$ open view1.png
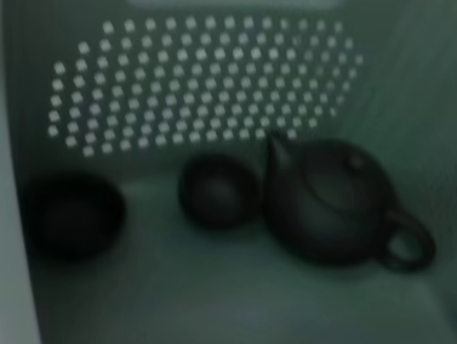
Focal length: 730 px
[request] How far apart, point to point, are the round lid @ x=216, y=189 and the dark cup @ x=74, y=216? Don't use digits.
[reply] Eight centimetres.
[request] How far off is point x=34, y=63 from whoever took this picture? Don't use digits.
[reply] Thirty-three centimetres.
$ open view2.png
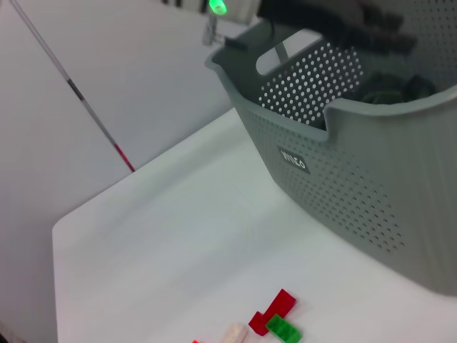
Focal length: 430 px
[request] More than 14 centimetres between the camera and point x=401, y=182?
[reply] Yep.
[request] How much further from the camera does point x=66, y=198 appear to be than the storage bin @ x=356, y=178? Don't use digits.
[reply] Fifty centimetres.
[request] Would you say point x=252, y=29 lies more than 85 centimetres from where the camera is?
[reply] Nope.
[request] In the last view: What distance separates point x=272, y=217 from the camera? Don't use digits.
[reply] Fifty-five centimetres.
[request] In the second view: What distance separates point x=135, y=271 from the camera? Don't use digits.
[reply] Sixty centimetres.
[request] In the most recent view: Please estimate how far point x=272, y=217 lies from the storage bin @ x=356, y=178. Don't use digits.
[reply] Twenty-two centimetres.
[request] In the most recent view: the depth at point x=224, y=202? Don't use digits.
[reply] Sixty-three centimetres.
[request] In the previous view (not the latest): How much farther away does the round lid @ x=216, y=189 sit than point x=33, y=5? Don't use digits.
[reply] Eleven centimetres.
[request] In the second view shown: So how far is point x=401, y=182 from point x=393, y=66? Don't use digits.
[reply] Thirty-seven centimetres.
